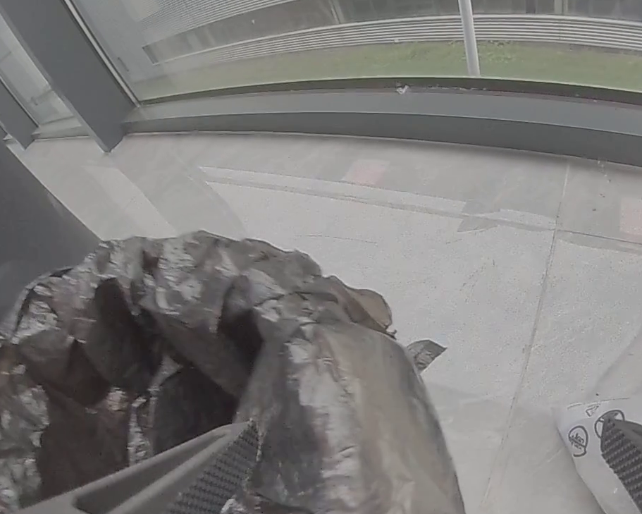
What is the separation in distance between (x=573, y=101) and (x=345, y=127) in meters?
0.340

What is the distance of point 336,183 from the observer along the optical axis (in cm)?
51.9

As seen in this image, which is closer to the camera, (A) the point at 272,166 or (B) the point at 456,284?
(B) the point at 456,284

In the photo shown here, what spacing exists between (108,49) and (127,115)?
199 millimetres

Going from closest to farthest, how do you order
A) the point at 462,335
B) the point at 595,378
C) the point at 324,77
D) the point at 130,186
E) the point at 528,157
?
1. the point at 595,378
2. the point at 462,335
3. the point at 528,157
4. the point at 324,77
5. the point at 130,186

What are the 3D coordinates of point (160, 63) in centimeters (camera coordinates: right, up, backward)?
(-41.8, 46.1, -84.0)

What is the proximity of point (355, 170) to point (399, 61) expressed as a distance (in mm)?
186

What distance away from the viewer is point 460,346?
1.040 ft

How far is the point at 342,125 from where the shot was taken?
0.566 meters

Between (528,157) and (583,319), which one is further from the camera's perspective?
(528,157)

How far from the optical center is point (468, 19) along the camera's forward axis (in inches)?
15.49

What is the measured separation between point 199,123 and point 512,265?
28.51 inches

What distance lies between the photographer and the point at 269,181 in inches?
23.29

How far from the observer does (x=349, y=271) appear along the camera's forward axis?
421 millimetres

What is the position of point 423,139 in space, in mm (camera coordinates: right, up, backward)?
(142, 168, -493)

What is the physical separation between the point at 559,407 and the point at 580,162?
0.971ft

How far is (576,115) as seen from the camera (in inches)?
13.76

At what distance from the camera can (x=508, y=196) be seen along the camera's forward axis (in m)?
0.382

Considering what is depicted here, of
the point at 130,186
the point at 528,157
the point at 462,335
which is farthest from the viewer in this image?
the point at 130,186

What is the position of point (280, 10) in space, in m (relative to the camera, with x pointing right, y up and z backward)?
(-0.086, 0.400, -0.544)

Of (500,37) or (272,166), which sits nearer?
(500,37)

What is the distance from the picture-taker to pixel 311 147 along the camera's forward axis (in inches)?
23.61

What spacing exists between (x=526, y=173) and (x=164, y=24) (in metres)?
0.791
